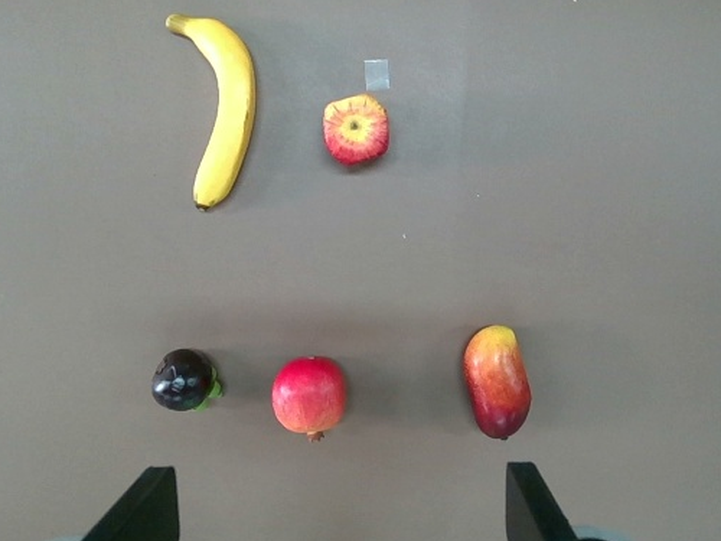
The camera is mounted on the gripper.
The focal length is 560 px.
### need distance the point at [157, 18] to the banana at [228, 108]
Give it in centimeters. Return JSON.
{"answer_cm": 12.2}

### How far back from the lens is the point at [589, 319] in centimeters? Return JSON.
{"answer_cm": 60.5}

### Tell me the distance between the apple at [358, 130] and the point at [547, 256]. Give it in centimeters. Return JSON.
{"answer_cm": 24.5}

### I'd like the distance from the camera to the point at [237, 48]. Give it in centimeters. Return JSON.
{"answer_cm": 54.2}

